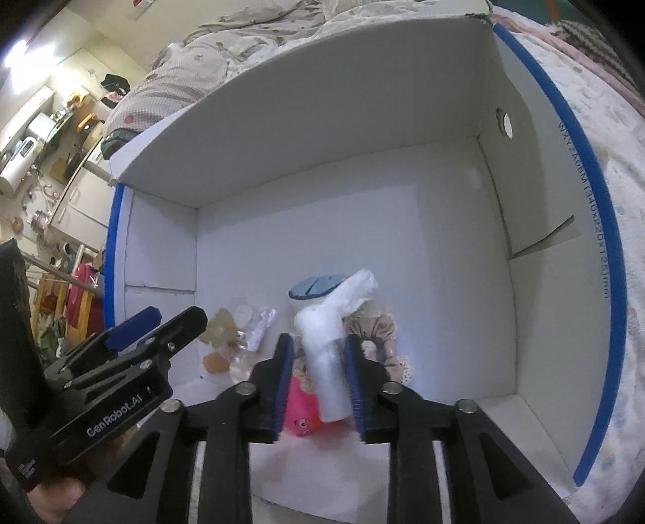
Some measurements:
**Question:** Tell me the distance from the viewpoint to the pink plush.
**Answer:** 5.5 inches

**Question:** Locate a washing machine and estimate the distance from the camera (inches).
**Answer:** I don't see any washing machine in this image.

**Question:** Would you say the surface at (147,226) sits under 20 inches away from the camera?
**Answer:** Yep

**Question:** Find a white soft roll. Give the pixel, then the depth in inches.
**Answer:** (329,334), 4.9 inches

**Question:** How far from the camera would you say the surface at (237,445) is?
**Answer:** 2.0 inches

